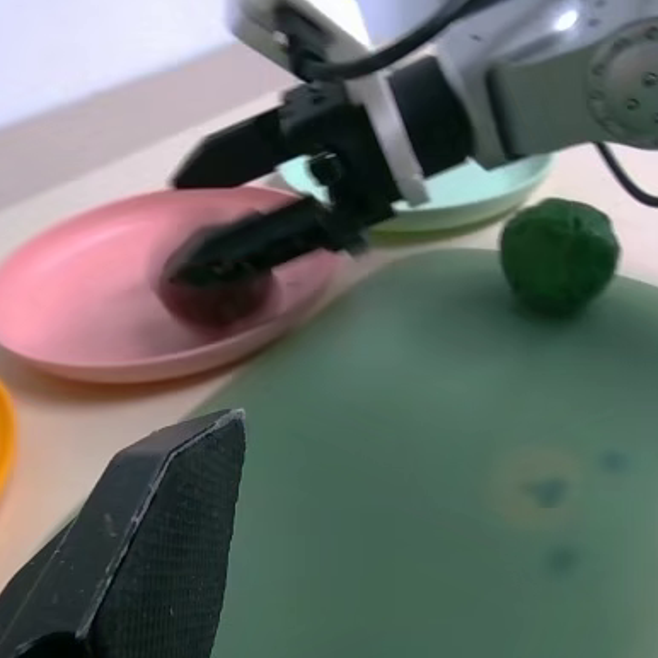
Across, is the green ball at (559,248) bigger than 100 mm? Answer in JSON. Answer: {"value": false}
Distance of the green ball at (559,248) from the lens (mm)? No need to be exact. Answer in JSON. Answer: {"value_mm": 317}
